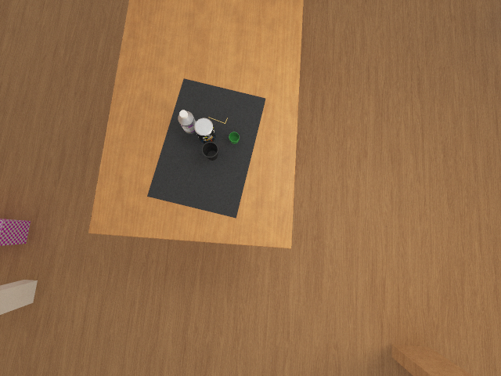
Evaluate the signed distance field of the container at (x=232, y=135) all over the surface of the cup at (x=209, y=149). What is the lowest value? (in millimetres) 69
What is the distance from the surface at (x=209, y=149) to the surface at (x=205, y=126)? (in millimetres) 108
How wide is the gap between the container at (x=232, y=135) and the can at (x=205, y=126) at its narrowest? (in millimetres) 61
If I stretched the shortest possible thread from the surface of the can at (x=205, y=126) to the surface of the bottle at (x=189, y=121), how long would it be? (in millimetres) 18
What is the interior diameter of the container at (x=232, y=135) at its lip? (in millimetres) 41
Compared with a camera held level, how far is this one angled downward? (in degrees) 81
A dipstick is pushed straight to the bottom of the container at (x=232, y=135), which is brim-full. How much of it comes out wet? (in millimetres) 33
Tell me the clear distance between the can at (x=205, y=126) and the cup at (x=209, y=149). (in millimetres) 20
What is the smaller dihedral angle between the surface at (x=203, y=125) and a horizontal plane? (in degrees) 0
